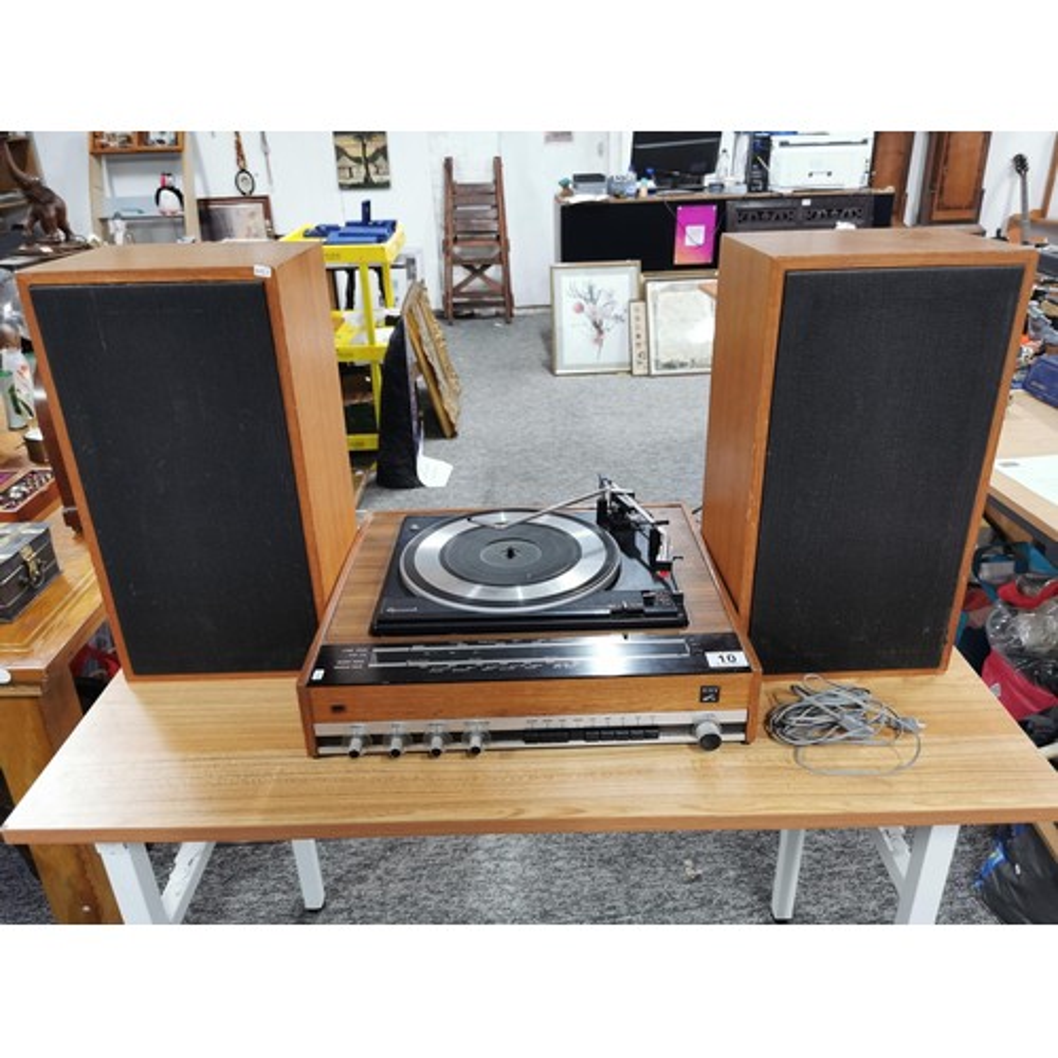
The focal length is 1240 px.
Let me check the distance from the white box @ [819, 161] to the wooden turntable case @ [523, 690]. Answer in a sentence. It comes to 13.2 feet.
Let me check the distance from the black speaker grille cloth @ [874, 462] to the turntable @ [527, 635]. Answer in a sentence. It comes to 1.4 feet.
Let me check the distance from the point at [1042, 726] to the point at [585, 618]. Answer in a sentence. It comes to 3.3 feet.
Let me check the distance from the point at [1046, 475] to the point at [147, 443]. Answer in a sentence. It comes to 4.8 feet.
